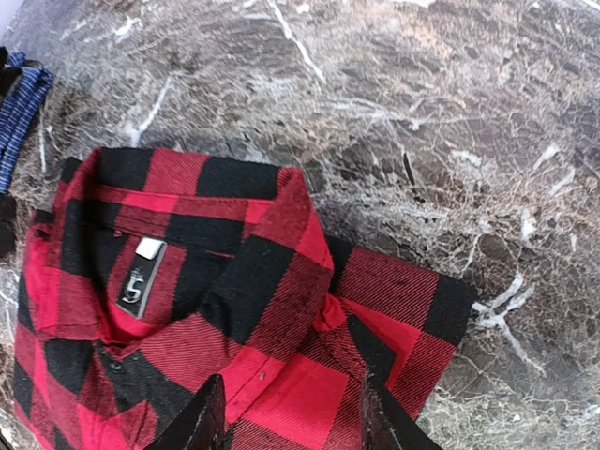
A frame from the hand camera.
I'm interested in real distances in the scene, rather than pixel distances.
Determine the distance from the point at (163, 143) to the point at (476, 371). Approximately 0.218 metres.
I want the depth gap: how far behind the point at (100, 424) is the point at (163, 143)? Approximately 0.061 metres.
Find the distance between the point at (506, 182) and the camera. Approximately 0.135 metres.
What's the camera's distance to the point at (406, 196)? Approximately 0.147 metres.
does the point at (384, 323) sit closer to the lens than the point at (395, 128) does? Yes.
